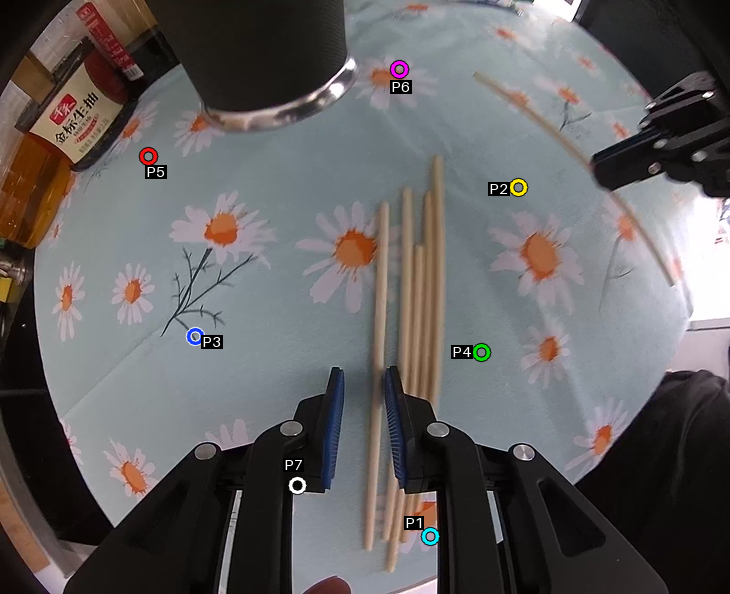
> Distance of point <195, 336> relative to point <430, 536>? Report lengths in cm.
The distance is about 17.5 cm.
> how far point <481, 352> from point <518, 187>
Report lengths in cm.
About 10.0 cm, straight-line.
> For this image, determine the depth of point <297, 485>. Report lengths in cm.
It's about 6.5 cm away.
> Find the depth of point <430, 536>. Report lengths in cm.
It's roughly 12.1 cm from the lens.
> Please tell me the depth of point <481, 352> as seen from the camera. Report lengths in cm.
It's roughly 13.2 cm from the lens.
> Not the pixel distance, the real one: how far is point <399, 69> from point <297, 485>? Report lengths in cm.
It's about 24.1 cm.
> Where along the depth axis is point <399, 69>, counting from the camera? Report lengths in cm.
I'd estimate 15.0 cm.
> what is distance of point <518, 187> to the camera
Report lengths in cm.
About 14.1 cm.
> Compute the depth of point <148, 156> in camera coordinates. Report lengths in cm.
I'd say 14.3 cm.
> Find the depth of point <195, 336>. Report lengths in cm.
Estimated at 13.1 cm.
